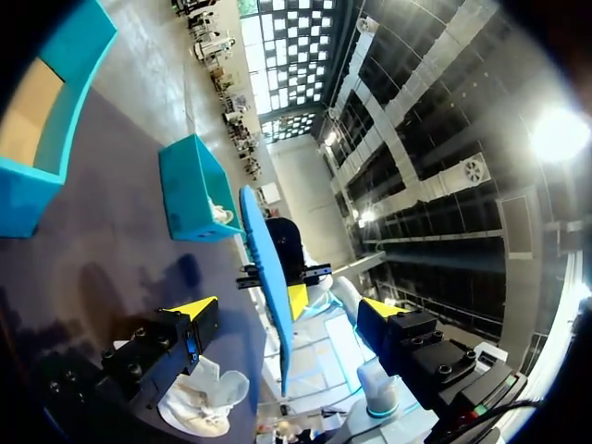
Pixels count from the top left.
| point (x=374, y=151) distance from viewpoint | 585.7 centimetres |
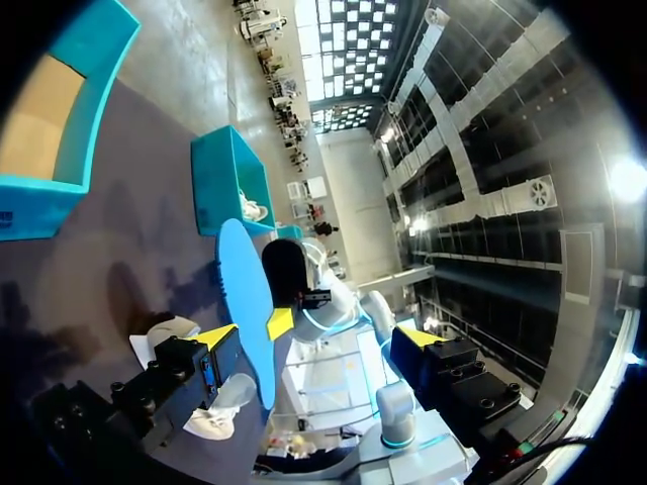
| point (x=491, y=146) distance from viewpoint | 321.2 centimetres |
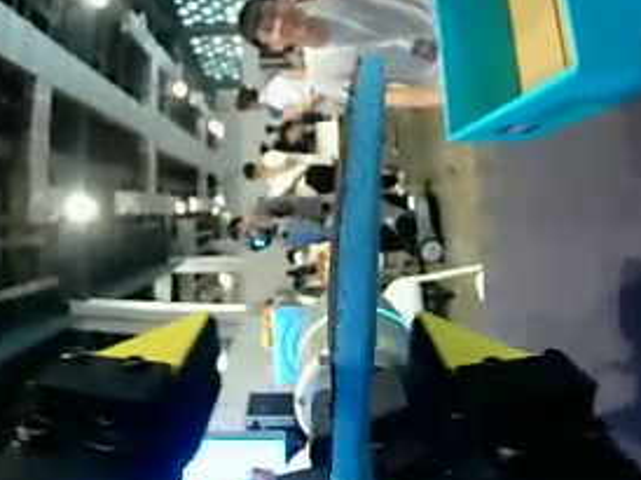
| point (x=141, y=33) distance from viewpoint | 653.7 centimetres |
